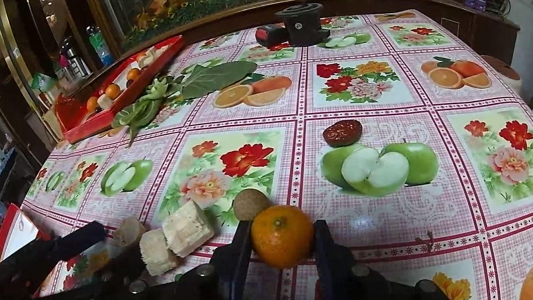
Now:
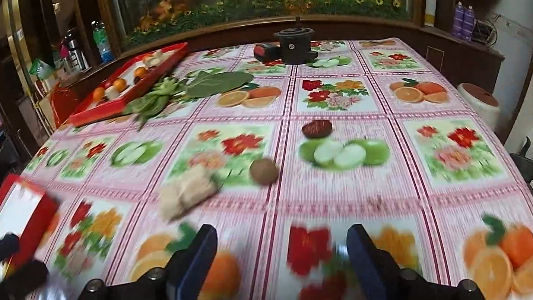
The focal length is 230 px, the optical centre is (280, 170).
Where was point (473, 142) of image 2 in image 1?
[528, 142]
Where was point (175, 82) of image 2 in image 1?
[167, 82]
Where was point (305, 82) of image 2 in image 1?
[319, 66]
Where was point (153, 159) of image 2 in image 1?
[143, 185]
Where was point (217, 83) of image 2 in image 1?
[215, 78]
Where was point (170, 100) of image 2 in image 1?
[164, 103]
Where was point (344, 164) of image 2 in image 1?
[383, 185]
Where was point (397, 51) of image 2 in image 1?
[420, 24]
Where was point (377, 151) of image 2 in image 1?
[422, 161]
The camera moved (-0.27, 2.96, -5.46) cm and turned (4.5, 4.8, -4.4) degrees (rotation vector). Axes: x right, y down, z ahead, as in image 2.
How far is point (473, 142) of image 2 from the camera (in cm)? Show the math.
Match in image 1: (528, 142)
Lens distortion: too large to triangulate
Depth ≈ 18.1 cm
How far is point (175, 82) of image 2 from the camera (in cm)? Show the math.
Match in image 1: (167, 82)
Lens distortion: too large to triangulate
Depth ≈ 34.8 cm
